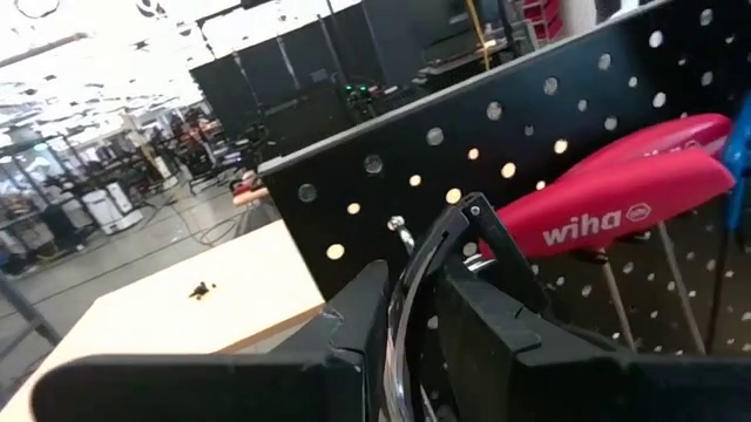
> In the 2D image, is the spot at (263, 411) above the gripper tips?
no
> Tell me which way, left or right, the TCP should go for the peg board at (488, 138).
right
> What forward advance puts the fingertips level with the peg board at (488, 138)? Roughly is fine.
6 centimetres
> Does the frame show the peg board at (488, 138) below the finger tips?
no
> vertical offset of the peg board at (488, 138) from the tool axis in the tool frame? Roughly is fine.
up 3 centimetres
